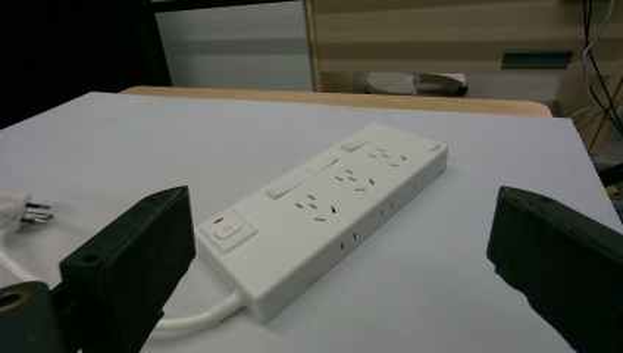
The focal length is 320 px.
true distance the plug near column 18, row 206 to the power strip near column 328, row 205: 26.8 cm.
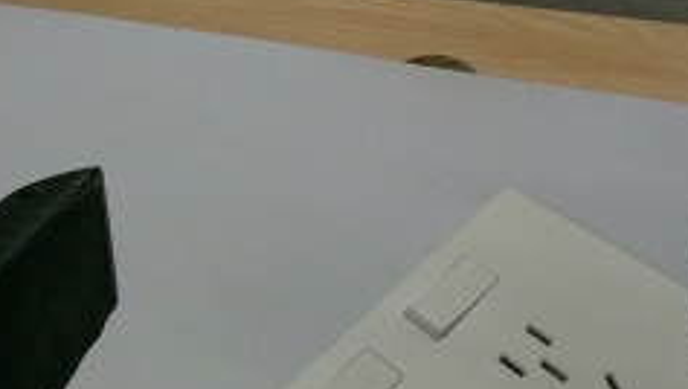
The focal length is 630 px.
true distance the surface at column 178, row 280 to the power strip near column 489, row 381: 12.1 cm.
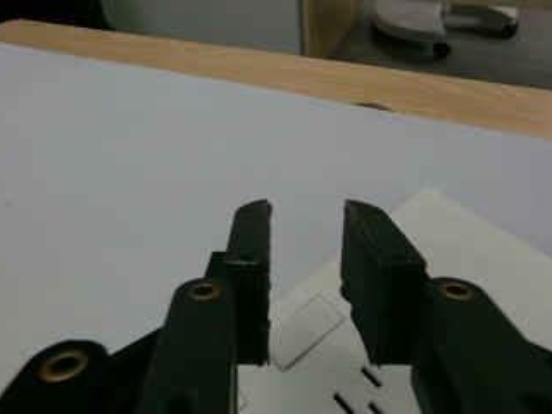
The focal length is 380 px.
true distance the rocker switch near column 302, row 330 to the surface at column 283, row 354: 1.1 cm.
